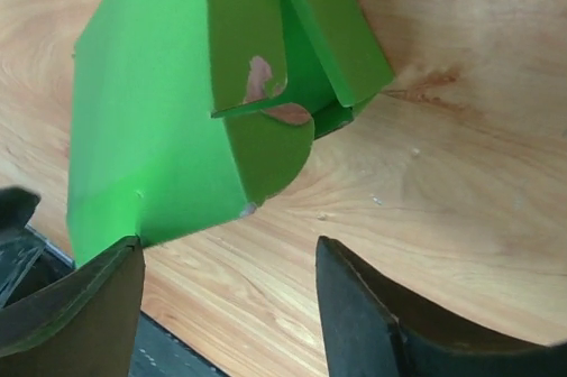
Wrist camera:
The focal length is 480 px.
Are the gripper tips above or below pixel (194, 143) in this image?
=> below
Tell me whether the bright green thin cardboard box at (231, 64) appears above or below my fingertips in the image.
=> above
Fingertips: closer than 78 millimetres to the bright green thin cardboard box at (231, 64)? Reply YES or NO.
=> YES
